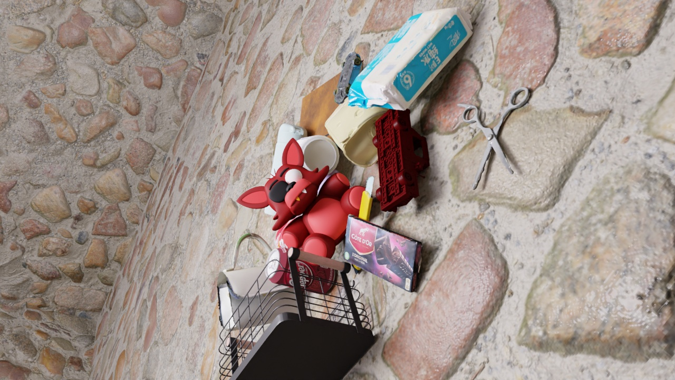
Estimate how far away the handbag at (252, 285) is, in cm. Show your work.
Endpoints: (250, 232), (250, 327)
Physical size: about 17.6 cm
Apparent size = 327 - 232 = 95 px
Focal length: about 480 px
Distance from the camera = focal length * physical size / apparent size = 480 * 17.6 / 95 = 88.9 cm
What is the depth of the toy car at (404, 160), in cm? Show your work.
Endpoints: (388, 109), (395, 210)
Physical size: about 15.5 cm
Apparent size = sqrt((395 - 388)^2 + (210 - 109)^2) = 101 px
Distance from the camera = focal length * physical size / apparent size = 480 * 15.5 / 101 = 73.7 cm
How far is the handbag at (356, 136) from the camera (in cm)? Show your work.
Endpoints: (374, 106), (359, 166)
Physical size: about 11.0 cm
Apparent size = sqrt((374 - 359)^2 + (166 - 106)^2) = 62 px
Distance from the camera = focal length * physical size / apparent size = 480 * 11.0 / 62 = 85.2 cm
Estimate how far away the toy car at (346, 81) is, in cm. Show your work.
Endpoints: (358, 54), (334, 101)
Physical size: about 10.4 cm
Apparent size = sqrt((358 - 334)^2 + (101 - 54)^2) = 53 px
Distance from the camera = focal length * physical size / apparent size = 480 * 10.4 / 53 = 94.2 cm
